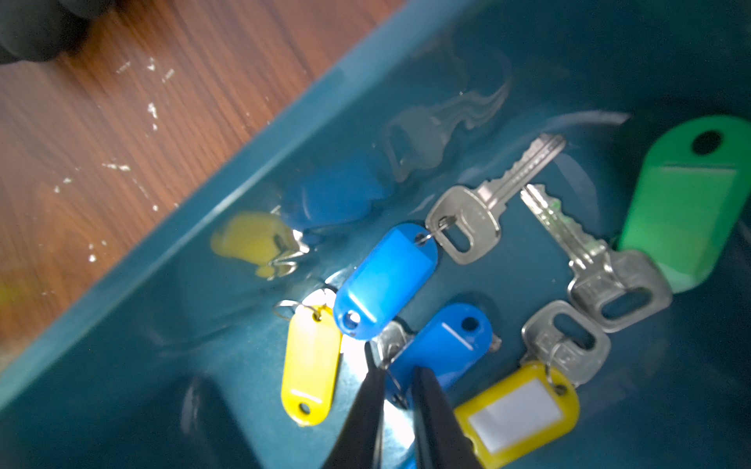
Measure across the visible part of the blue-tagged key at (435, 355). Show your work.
Physical size ≈ 1.8 cm
Edge pixels: (416, 336), (457, 377)
Apparent size = sqrt((457 - 416)^2 + (377 - 336)^2) = 58 px
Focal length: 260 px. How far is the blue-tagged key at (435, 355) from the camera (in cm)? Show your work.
Depth = focal length * physical size / apparent size = 260 * 1.8 / 58 = 8.1 cm
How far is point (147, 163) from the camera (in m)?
0.12
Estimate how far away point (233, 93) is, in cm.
11.5
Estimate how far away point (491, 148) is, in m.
0.09
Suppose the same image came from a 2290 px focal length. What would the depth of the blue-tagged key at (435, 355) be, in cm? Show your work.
Depth = focal length * physical size / apparent size = 2290 * 1.8 / 58 = 71.1 cm
